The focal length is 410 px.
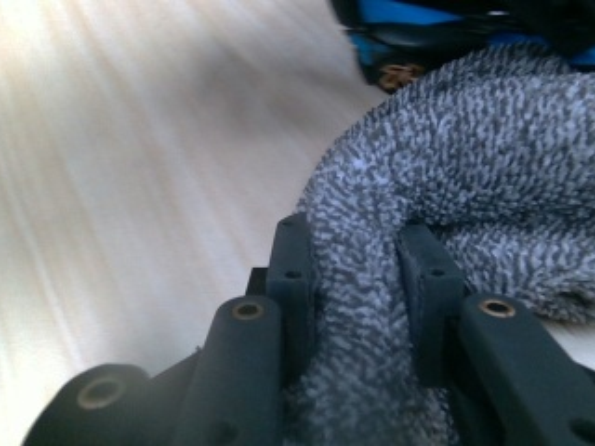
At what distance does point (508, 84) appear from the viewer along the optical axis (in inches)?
3.54

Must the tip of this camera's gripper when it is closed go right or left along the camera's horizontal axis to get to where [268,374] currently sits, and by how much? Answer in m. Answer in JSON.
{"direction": "left", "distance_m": 0.017}

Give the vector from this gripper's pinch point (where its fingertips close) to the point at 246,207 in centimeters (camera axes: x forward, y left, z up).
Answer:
(3.3, 3.1, 1.2)

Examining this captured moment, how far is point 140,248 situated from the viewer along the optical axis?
0.491ft

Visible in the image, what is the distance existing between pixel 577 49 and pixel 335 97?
76 mm

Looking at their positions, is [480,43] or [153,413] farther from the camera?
[480,43]

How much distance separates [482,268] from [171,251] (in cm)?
10.3

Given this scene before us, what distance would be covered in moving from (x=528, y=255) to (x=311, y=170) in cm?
7.7

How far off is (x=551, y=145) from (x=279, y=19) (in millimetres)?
128

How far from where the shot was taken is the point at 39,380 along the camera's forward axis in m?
0.142

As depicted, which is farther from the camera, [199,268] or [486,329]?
[199,268]

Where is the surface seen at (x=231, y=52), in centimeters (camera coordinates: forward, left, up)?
(17.1, 2.8, 7.2)

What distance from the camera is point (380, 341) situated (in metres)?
0.077

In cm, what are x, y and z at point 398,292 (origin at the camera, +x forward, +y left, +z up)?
(8.3, -2.1, -1.4)

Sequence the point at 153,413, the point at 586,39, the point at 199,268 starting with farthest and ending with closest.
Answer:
1. the point at 199,268
2. the point at 586,39
3. the point at 153,413

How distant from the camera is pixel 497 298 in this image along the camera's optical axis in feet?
0.232

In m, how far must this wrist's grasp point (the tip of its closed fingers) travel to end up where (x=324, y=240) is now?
0.023

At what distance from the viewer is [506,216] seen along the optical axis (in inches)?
3.56

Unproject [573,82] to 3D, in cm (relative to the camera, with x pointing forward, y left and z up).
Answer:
(8.6, -6.1, 3.1)

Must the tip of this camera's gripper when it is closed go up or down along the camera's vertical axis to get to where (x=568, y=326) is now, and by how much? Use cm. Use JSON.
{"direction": "down", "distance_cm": 1.7}

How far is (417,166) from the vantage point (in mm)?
92

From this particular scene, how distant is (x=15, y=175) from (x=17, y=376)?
0.085 meters

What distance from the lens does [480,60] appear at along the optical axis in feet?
0.328

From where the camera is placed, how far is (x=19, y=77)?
19.9 cm

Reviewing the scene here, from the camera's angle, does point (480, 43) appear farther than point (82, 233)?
No

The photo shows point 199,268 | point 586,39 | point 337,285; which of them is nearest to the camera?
point 337,285

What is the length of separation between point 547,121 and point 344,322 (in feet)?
0.199
